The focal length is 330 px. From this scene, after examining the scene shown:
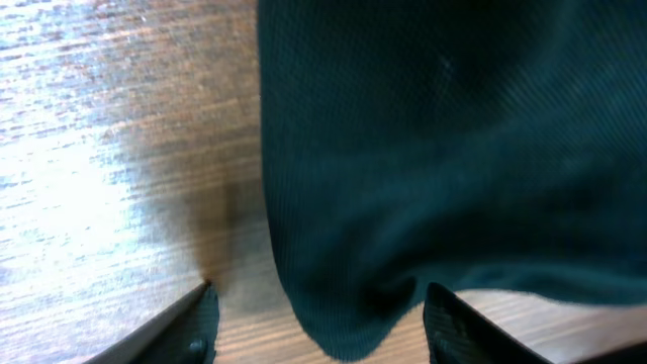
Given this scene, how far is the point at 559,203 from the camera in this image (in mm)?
100

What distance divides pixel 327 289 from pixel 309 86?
0.06 metres

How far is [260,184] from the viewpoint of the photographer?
77 mm

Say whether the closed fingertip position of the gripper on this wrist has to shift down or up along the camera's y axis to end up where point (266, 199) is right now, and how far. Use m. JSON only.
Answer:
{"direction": "up", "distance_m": 0.030}

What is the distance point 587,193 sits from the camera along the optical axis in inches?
3.92

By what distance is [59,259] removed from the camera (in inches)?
3.01

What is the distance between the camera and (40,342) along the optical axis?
0.09m

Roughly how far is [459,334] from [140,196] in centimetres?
7.6

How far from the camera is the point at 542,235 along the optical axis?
10.7 centimetres

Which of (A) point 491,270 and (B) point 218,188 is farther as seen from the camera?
(A) point 491,270

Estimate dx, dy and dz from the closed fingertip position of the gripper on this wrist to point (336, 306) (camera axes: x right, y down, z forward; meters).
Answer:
(0.005, 0.004, 0.004)

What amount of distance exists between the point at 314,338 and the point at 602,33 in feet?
0.36

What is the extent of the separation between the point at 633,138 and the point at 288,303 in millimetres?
112

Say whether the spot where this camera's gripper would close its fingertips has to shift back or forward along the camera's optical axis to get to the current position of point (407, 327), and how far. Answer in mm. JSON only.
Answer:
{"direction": "forward", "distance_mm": 53}

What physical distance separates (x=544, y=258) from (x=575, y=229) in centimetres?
1.4

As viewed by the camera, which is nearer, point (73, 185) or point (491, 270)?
point (73, 185)

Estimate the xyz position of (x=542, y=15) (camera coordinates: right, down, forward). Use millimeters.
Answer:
(41, -31, 61)

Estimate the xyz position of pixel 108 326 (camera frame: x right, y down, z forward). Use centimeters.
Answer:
(-6.4, 4.3, 9.6)

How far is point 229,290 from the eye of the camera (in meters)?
0.10

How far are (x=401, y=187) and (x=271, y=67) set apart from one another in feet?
0.14

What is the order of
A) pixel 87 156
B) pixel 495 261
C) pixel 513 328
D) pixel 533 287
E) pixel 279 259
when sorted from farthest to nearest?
pixel 513 328, pixel 533 287, pixel 495 261, pixel 279 259, pixel 87 156

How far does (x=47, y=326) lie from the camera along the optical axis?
9.0 cm

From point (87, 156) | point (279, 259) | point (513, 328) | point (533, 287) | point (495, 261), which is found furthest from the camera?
point (513, 328)

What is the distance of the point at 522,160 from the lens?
0.09 meters

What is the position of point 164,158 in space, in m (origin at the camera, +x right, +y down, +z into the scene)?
(-0.033, -0.005, 0.067)

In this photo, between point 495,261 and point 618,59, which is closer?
point 618,59

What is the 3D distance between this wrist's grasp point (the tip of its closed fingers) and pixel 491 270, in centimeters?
6.2
